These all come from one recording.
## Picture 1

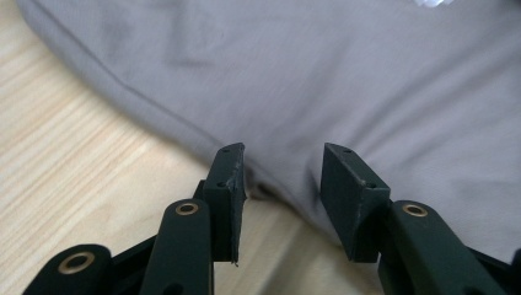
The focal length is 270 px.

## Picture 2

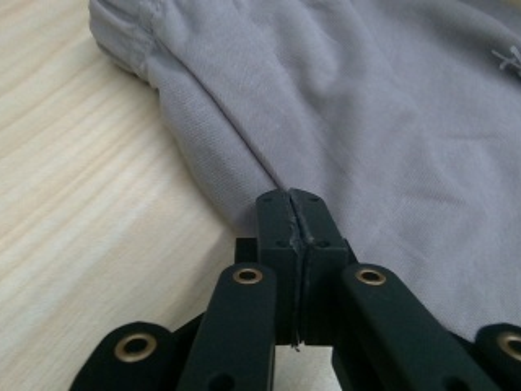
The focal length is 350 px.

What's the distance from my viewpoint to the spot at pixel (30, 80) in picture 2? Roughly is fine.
14 cm
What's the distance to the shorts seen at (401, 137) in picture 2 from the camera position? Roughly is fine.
13 cm
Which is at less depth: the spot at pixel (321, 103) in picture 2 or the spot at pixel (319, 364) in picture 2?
The spot at pixel (319, 364) in picture 2
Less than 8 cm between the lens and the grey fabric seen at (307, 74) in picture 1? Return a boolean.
False
